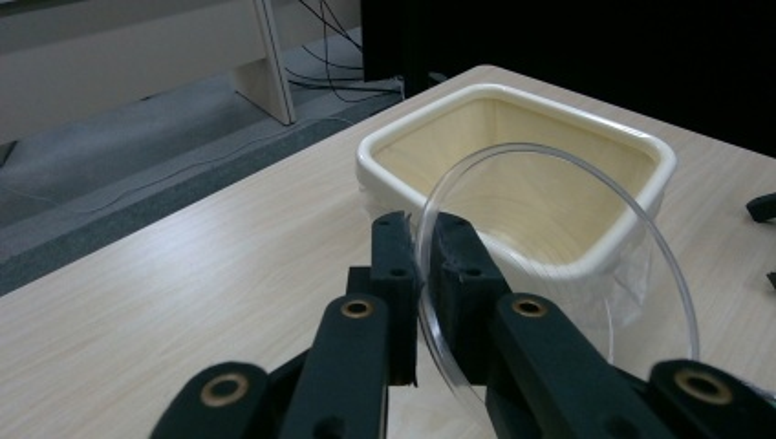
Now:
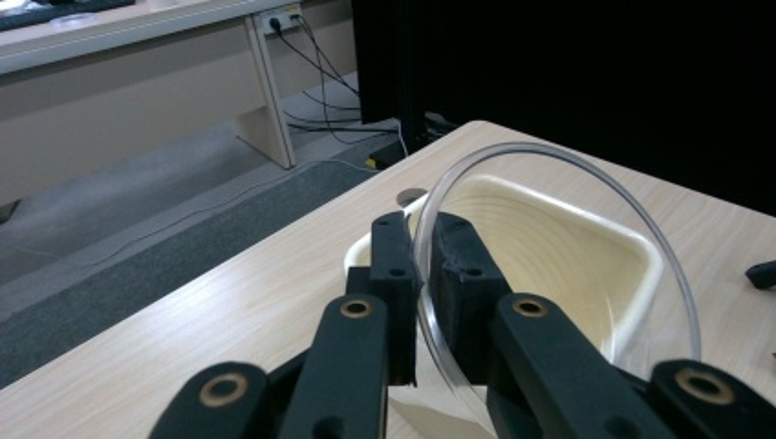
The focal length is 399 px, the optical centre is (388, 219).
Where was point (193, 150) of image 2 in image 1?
[190, 104]
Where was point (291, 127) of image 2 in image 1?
[292, 83]
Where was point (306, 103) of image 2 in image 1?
[307, 60]
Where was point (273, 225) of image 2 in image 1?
hidden
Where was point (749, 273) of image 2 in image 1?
[750, 205]
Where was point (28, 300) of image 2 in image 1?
[26, 244]
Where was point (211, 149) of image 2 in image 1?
[209, 103]
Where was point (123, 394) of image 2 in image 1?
[130, 297]
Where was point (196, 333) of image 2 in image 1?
[201, 247]
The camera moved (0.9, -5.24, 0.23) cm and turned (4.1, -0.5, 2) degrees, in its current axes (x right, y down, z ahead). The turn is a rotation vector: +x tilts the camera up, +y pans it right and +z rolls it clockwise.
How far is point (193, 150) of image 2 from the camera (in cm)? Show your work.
Same point in image 1: (190, 104)
Lens distortion: small
Corrected for the turn = (190, 104) rotated by (-4.1, 0.5, -2) degrees = (194, 141)
Disparity in y = 141 - 150 = -9 px, too small to triangulate
Depth by eye ≈ 214.0 cm
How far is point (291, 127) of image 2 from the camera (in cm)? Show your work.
Same point in image 1: (292, 83)
Lens distortion: small
Corrected for the turn = (292, 83) rotated by (-4.1, 0.5, -2) degrees = (294, 118)
Disparity in y = 118 - 127 = -9 px, too small to triangulate
Depth by eye ≈ 226.5 cm
